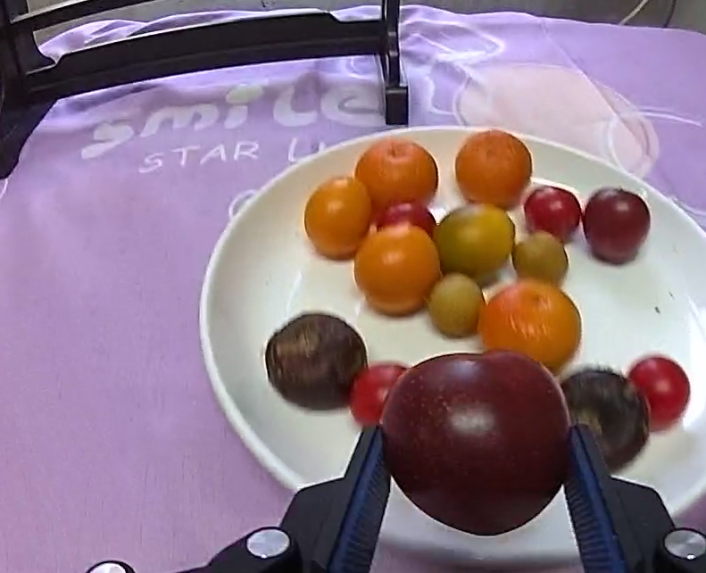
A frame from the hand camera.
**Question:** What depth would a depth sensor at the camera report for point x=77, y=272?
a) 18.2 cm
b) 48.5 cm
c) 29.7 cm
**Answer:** c) 29.7 cm

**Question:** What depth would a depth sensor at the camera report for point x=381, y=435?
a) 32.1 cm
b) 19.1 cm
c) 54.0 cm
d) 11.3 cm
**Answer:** d) 11.3 cm

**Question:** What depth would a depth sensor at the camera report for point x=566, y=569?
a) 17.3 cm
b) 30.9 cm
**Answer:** a) 17.3 cm

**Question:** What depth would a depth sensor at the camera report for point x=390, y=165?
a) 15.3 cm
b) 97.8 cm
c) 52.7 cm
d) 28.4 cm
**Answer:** d) 28.4 cm

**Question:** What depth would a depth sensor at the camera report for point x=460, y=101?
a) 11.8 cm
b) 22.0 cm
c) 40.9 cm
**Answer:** c) 40.9 cm

